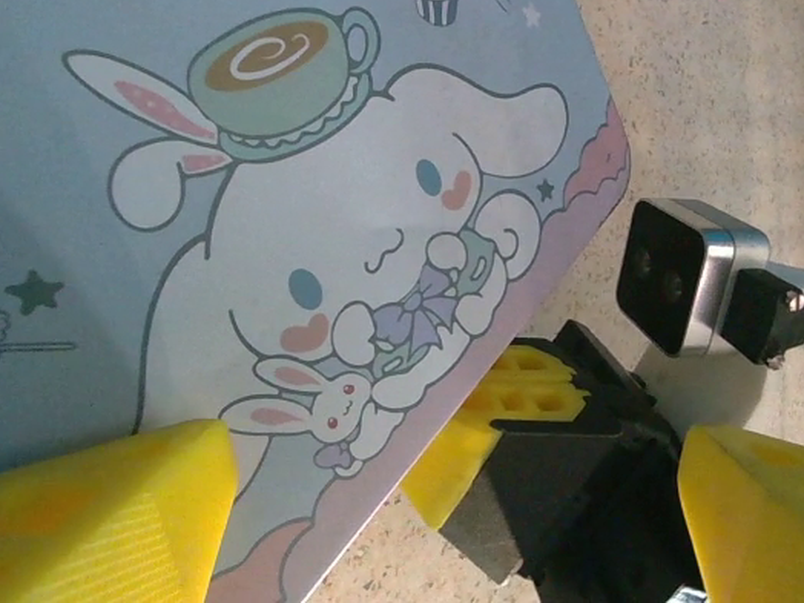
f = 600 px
The gripper's vertical error to the pale blue cartoon tin at (x=264, y=97), expressed in its own frame, is 1.9 inches up.
Measured from the camera, the pale blue cartoon tin at (x=264, y=97) is 3.9 inches away.
Centering the tool tip on the pale blue cartoon tin at (x=264, y=97) calls for a sideways translation of 1.3 inches left.
